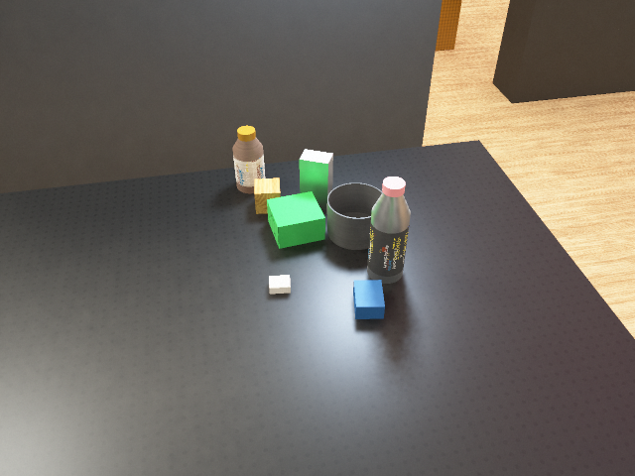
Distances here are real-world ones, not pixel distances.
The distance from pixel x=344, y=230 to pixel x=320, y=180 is 10.9 cm.
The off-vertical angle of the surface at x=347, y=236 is 2 degrees.
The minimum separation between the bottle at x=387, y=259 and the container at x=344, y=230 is 2.8 cm.
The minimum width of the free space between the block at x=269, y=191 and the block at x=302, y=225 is 1.4 cm.
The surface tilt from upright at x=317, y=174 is 0 degrees.
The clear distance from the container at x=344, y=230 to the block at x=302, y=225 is 0.7 cm.
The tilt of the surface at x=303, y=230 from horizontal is 90 degrees.
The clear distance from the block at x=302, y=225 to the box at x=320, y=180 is 1.1 cm.
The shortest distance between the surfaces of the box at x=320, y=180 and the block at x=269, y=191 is 3.3 cm.
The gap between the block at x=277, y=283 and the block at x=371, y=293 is 9.1 cm.
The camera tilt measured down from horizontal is 41 degrees.
